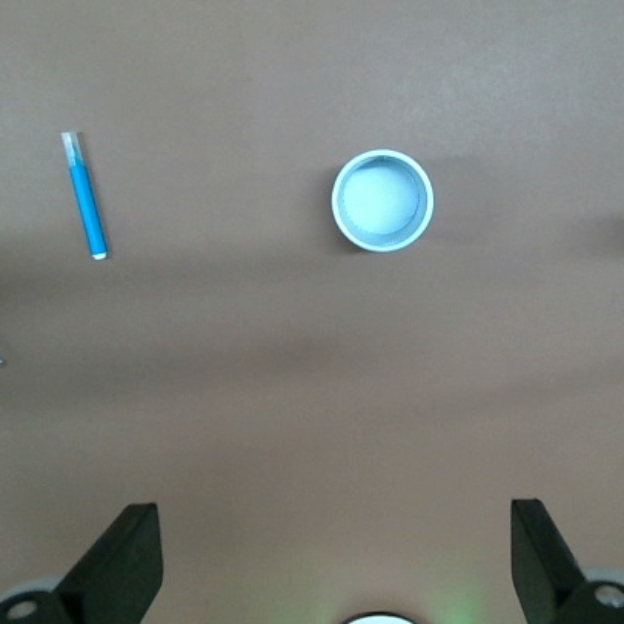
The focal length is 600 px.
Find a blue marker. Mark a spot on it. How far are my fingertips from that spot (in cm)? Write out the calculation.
Where the fingertips would meet: at (336, 511), depth ≈ 16.4 cm
Blue marker: at (76, 162), depth ≈ 60.6 cm
Ahead = object depth − fingertip depth = 60.6 − 16.4 = 44.2 cm
Right of the fingertips ≈ -29.6 cm
Down from the fingertips ≈ -19.5 cm
Total distance = √(ahead² + right² + down²) = √(44.2² + (-29.6)² + (-19.5)²) = 56.7 cm
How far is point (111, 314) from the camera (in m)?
0.652
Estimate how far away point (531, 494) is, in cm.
70.0
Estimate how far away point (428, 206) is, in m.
0.536
